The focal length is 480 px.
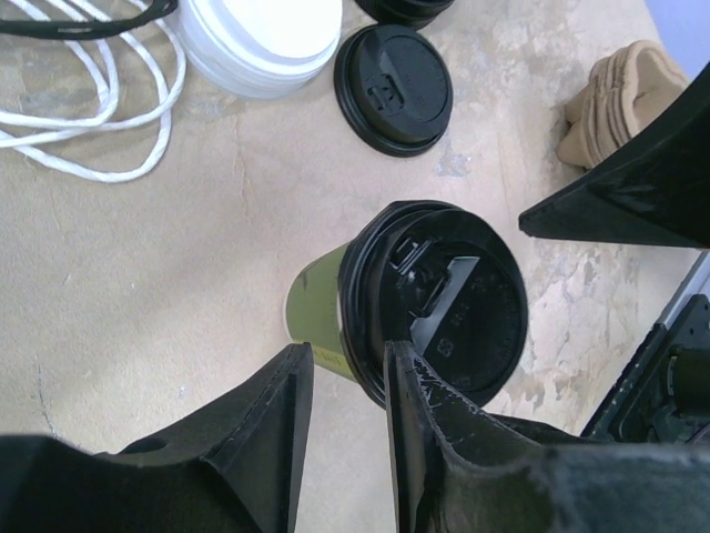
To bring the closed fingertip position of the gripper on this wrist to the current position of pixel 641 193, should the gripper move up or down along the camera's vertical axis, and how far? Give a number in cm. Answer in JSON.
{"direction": "up", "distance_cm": 5.2}

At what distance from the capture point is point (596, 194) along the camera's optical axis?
0.174 meters

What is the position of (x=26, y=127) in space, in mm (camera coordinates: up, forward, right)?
(64, 225, -151)

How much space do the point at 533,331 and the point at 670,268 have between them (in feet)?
0.706

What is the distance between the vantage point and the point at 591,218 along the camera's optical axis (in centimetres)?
18.8

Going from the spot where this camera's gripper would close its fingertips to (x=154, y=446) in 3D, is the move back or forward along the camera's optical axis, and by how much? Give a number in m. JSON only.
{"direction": "back", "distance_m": 0.077}

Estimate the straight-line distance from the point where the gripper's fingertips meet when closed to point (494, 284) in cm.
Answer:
8.0

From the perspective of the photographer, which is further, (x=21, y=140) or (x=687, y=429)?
(x=687, y=429)

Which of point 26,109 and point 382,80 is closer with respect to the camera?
point 26,109

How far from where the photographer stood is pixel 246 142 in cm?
27.7

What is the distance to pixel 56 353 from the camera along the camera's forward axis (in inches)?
8.84

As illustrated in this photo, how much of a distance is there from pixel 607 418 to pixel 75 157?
43.0cm

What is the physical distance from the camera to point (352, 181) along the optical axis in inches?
12.08

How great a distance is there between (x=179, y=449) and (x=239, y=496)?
0.45 inches

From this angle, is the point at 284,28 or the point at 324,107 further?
the point at 324,107

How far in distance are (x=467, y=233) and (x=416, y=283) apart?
32 millimetres

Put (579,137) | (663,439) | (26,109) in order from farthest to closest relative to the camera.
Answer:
1. (663,439)
2. (579,137)
3. (26,109)

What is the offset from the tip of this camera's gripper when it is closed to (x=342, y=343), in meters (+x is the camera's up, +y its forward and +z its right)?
(-0.002, 0.030, -0.003)

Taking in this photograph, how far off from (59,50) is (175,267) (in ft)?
0.386

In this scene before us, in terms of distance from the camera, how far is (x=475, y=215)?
193 mm

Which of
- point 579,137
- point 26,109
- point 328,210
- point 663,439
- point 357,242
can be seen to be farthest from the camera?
point 663,439

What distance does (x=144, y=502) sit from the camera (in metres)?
0.047

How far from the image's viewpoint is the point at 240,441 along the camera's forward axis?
7.4 cm

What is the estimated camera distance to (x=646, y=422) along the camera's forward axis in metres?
0.410

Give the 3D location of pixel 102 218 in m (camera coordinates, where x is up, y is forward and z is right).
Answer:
(0.024, 0.239, -0.124)

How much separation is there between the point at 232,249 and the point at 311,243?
0.155 feet

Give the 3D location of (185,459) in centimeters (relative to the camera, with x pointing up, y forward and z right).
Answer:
(-2.5, 6.2, -2.2)
